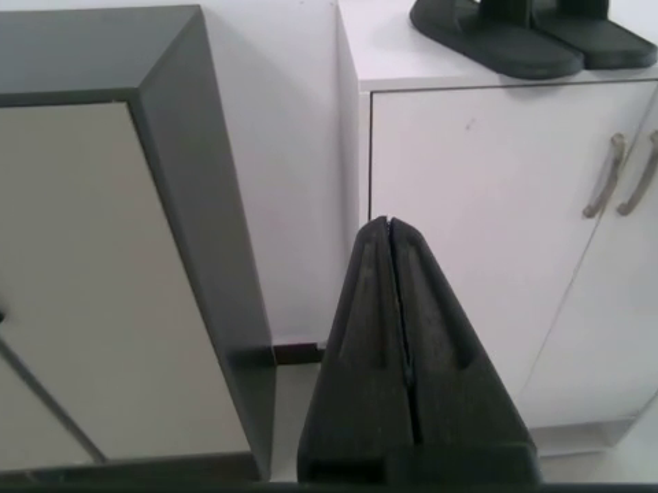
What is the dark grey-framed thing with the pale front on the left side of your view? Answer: A cabinet
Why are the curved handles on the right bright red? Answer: They aren't red; they're a greyish metallic colour.
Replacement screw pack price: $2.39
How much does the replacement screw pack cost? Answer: $2.39
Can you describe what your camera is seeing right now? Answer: My closed black gripper fingers point toward a white two-door cabinet with black objects on top, next to a grey cabinet on the left.
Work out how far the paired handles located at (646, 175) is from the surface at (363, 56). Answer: about 27.8 cm
